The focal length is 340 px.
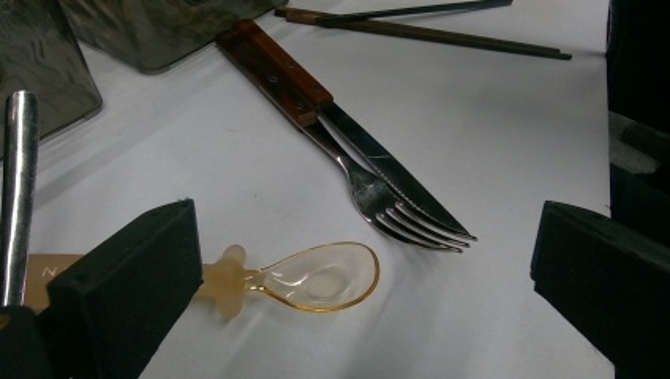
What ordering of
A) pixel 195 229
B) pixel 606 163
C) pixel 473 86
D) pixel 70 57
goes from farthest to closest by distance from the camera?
pixel 473 86
pixel 606 163
pixel 70 57
pixel 195 229

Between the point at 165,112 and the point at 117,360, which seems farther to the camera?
the point at 165,112

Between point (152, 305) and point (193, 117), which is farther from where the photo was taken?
point (193, 117)

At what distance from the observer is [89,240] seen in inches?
5.34

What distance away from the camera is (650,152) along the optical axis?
1.116 m

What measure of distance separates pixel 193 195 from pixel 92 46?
137 mm

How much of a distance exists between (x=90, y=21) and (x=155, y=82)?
0.048 metres

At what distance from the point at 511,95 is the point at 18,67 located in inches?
11.09

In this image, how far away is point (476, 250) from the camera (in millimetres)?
162

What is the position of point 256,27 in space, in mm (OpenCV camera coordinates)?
(-54, -111, 235)

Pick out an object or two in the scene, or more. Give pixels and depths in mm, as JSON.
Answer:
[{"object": "wood-handled knife", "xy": [291, 71], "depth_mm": 209}, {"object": "amber plastic spoon", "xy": [316, 277], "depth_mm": 139}, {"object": "fork", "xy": [372, 196], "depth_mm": 167}]

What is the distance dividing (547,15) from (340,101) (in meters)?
0.296

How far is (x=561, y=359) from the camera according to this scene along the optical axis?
0.135 m

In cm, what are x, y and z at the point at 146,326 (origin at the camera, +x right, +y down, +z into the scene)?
(-3.8, 2.7, 6.8)

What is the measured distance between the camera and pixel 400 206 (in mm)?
166

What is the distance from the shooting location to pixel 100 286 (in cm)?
5.6

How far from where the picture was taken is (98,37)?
0.200 m

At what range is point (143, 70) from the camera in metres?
0.200
